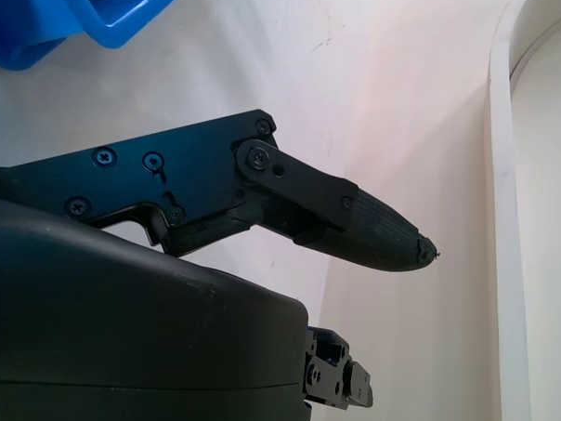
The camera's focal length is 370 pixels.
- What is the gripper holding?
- Nothing visible
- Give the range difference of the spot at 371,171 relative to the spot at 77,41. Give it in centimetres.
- The spot at 371,171 sits 33.9 centimeters further back.
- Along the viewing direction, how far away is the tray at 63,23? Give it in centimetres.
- The camera is 14.6 centimeters from the tray at 63,23.
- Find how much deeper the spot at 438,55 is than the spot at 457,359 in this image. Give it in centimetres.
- The spot at 438,55 is 16.9 centimeters farther back.
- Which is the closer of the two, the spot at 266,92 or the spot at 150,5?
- Pretty sure it's the spot at 150,5.
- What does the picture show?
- A black robotic gripper with screwed-on finger parts is above a white surface, with part of a blue plastic object at the top left and a raised white edge on the right.
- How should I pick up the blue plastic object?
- Grip it gently by its rim and lift it straight up.
